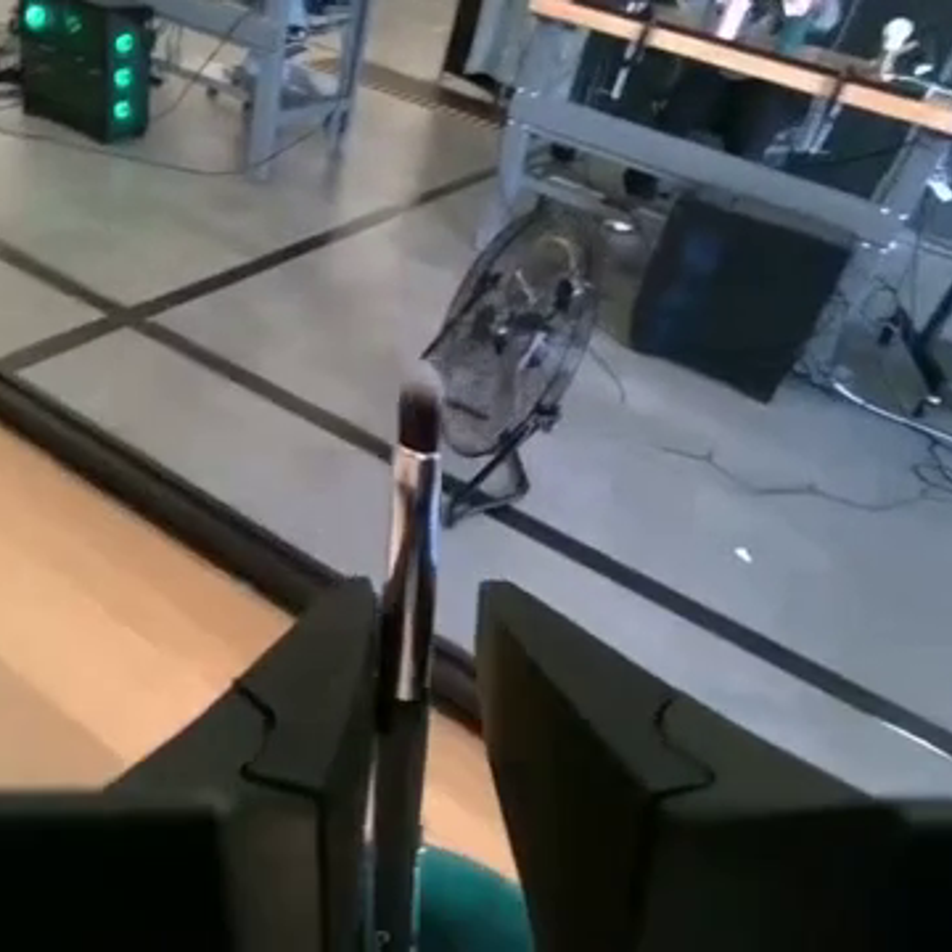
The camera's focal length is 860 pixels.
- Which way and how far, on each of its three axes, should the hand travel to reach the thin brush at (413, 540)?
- 0.1 inches left, 0.6 inches up and 0.4 inches back.
